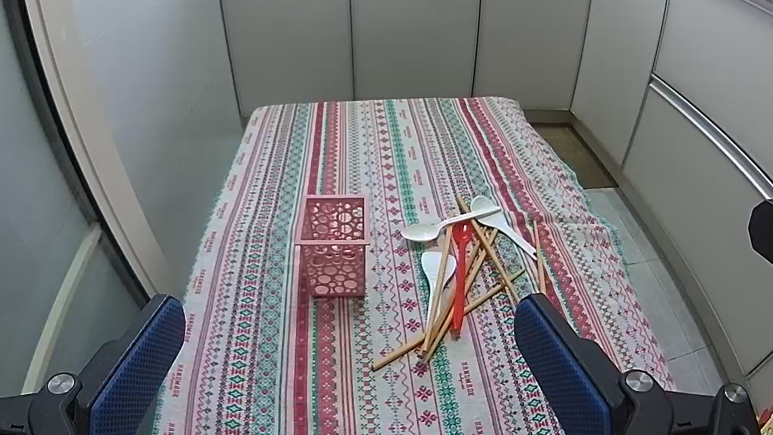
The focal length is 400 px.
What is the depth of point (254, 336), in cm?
43.0
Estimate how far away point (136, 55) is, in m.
0.672
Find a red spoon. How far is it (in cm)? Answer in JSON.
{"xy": [459, 230], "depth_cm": 54.5}
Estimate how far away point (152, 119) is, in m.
0.755
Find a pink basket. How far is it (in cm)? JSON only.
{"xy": [333, 242], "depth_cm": 40.8}
